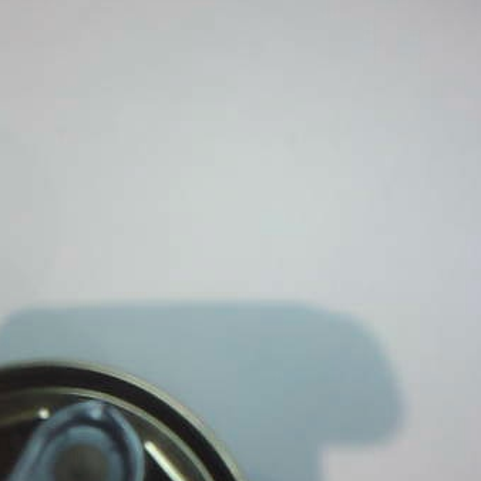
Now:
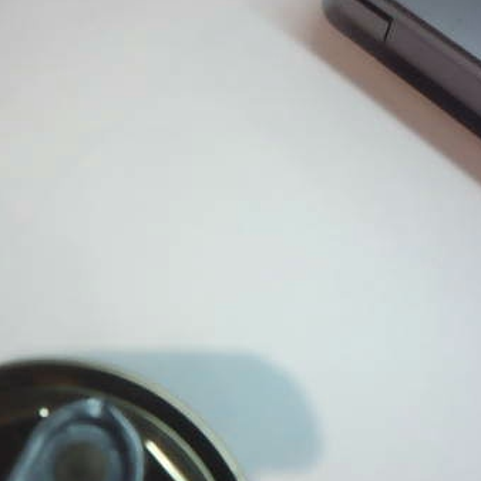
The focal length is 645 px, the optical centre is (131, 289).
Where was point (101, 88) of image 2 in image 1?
out of view
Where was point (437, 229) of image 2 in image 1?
out of view
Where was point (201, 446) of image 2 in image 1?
on the gripper
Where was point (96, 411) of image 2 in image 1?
moved
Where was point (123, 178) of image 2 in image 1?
out of view
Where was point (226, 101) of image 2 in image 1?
out of view
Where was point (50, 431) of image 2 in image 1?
moved
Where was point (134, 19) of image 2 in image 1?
out of view
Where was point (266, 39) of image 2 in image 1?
out of view
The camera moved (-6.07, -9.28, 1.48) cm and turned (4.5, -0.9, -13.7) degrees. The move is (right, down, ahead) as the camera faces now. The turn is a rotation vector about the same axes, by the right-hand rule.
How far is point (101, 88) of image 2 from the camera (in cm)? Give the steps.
Same point in image 1: out of view, so can't triangulate
Estimated depth ≈ 19.7 cm
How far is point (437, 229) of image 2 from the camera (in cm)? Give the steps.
Same point in image 1: out of view, so can't triangulate
Estimated depth ≈ 16.9 cm
